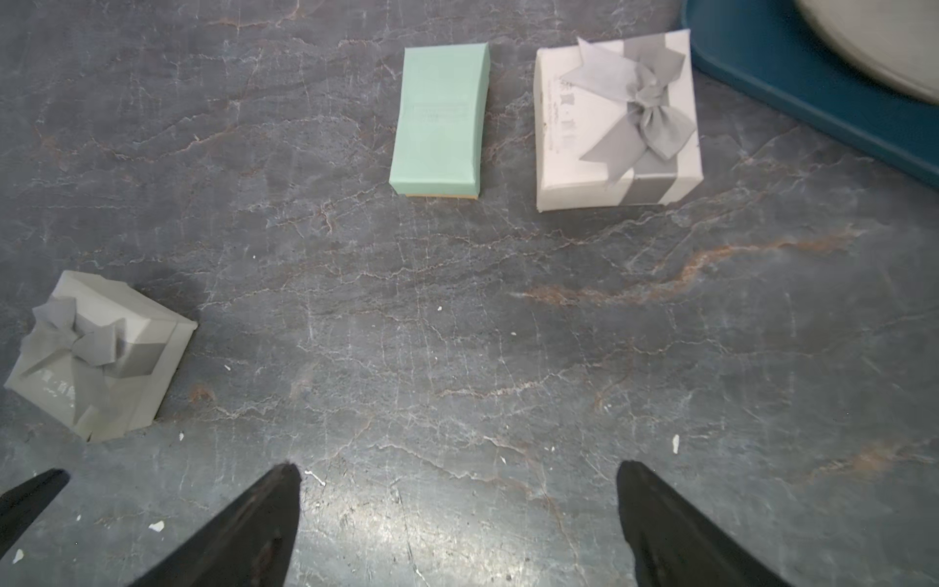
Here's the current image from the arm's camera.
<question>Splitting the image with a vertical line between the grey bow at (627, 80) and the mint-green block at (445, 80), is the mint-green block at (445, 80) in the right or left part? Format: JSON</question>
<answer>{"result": "left"}</answer>
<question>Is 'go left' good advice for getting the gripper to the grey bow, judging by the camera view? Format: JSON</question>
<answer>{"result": "no"}</answer>
